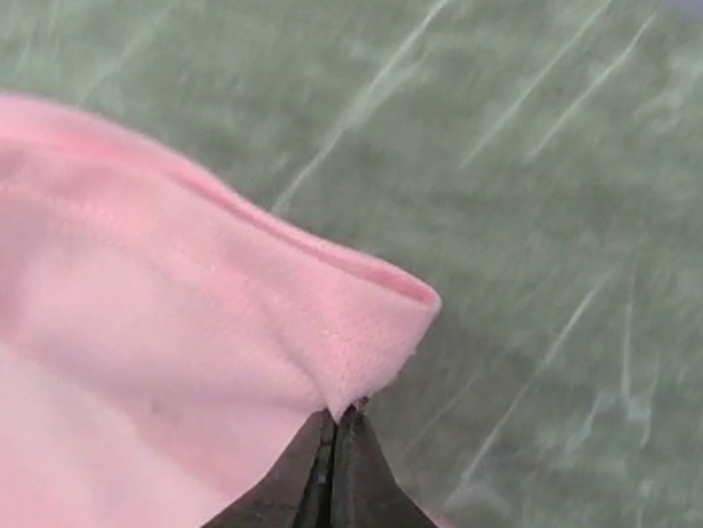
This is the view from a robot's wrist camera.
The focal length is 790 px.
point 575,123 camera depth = 299 mm
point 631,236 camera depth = 299 mm
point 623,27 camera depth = 302 mm
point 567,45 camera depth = 300 mm
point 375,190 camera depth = 292 mm
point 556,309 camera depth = 296 mm
